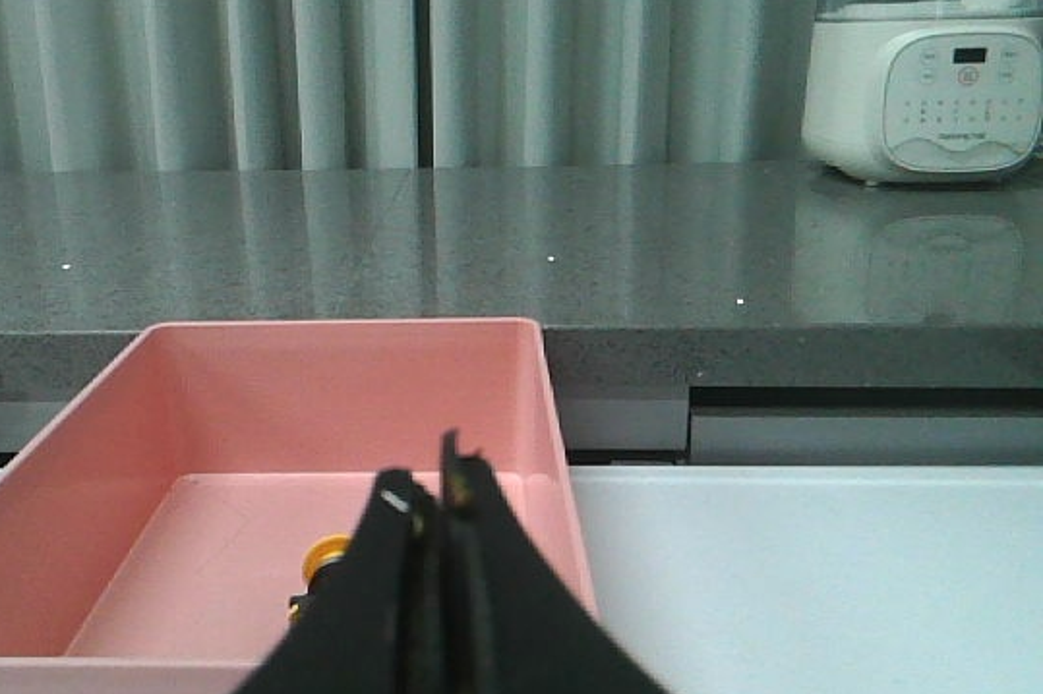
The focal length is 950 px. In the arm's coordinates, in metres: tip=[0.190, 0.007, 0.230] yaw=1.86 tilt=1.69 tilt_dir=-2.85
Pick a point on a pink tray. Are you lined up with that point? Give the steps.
Pink tray: at (107, 590)
Going straight down, the gripper lands: below the picture
Gap right in the picture ≈ -0.177 m
Gap up in the picture ≈ 0.329 m
Picture right, in the arm's axes = (cos(yaw), sin(yaw)) = (cos(1.86), sin(1.86)) = (-0.285, 0.958)
Picture up, in the arm's axes = (-sin(yaw), cos(yaw)) = (-0.958, -0.285)
Move = gap right × picture right + gap up × picture up = -0.177 × (-0.285, 0.958) + 0.329 × (-0.958, -0.285) = (-0.265, -0.263) m
Goal = tip + move = (0.190, 0.007) + (-0.265, -0.263) = (-0.075, -0.256) m
Distance to move = √((-0.265)² + (-0.263)²) = 0.373 m
Lined up (within 0.02 m)? 0.373 ≥ 0.02, so no
